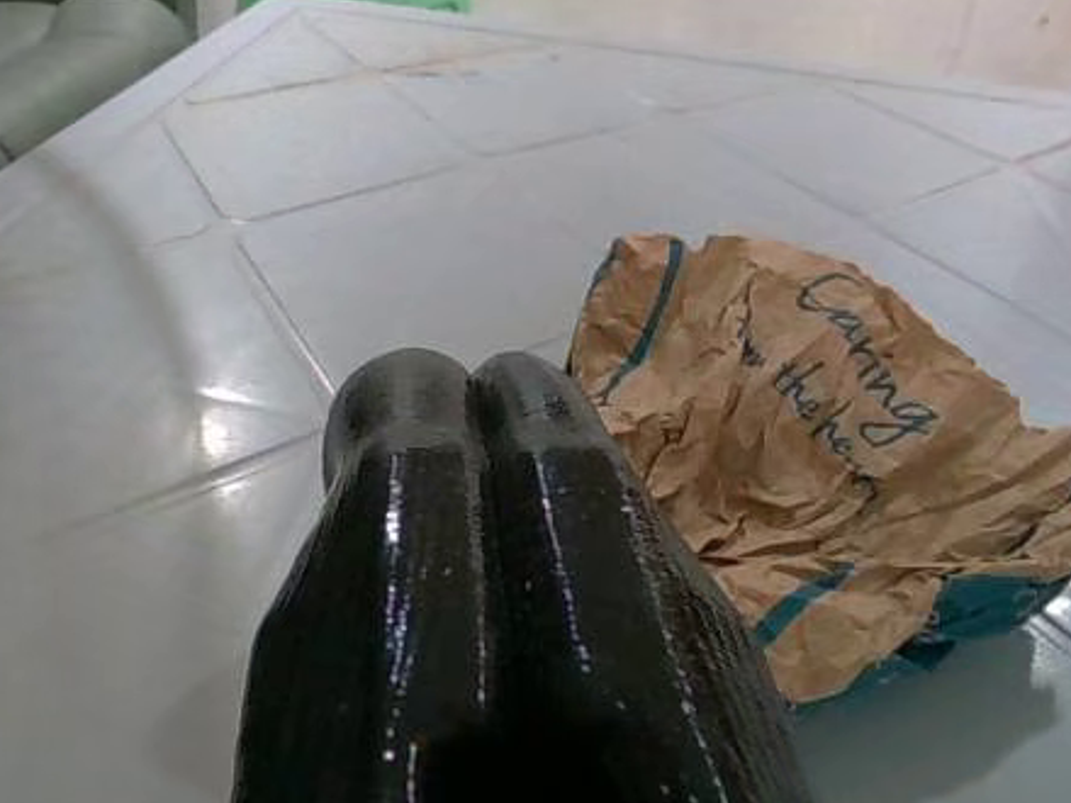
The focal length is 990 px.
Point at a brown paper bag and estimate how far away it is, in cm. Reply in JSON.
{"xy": [860, 483], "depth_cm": 18.3}
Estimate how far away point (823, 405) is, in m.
0.196
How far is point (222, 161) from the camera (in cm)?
38.3
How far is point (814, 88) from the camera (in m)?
0.502
